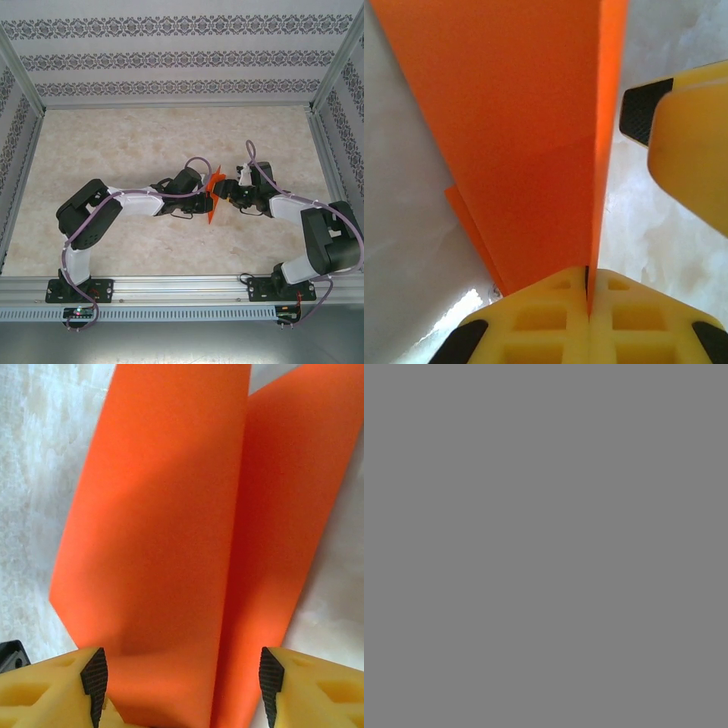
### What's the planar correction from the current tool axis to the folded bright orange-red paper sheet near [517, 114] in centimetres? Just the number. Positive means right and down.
(-2.3, -4.1)

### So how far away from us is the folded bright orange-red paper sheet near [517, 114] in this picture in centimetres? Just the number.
10.2

